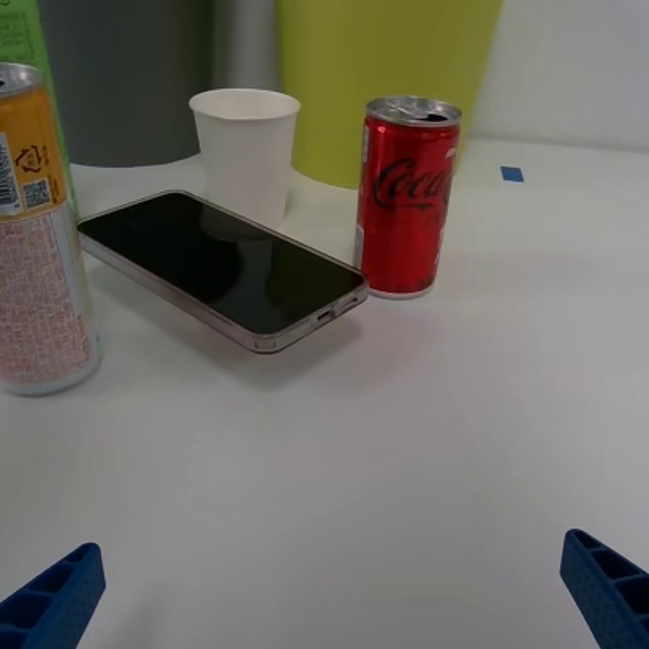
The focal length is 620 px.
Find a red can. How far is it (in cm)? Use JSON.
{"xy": [409, 197], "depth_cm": 33.5}
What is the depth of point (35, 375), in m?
0.277
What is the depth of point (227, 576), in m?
0.218
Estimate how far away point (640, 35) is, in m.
0.578
